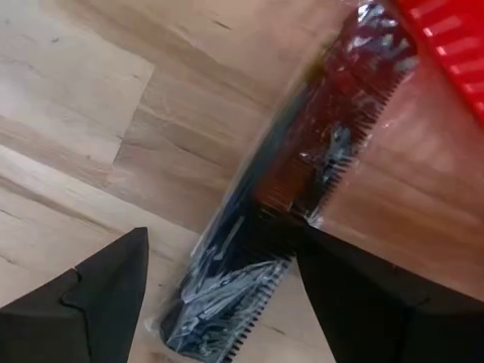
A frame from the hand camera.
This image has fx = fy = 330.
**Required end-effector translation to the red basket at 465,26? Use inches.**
Right: 2.4 inches, up: 2.5 inches and forward: 0.0 inches

